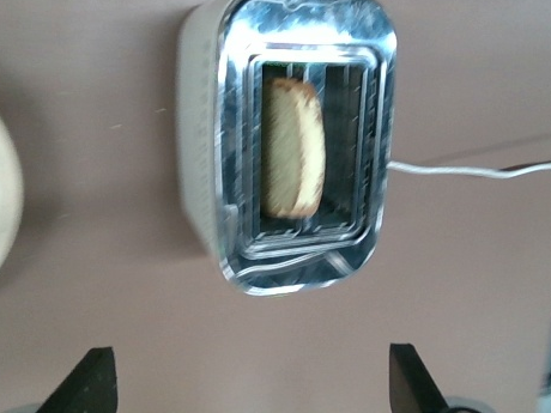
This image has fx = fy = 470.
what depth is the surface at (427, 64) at around 0.589 m
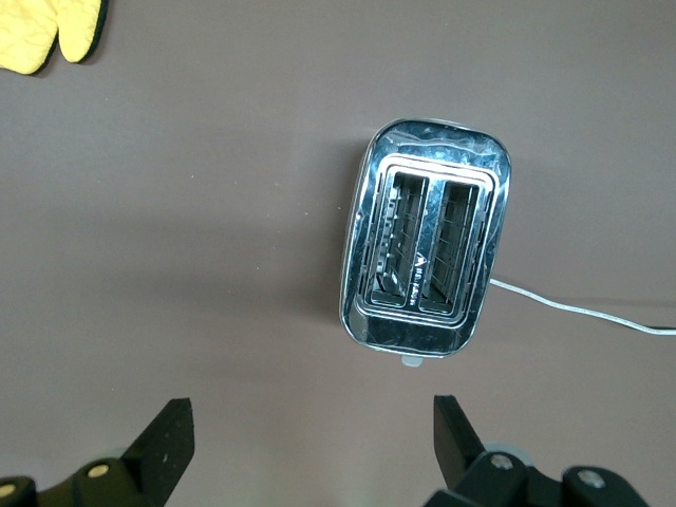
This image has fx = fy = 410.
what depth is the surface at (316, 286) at around 0.618 m
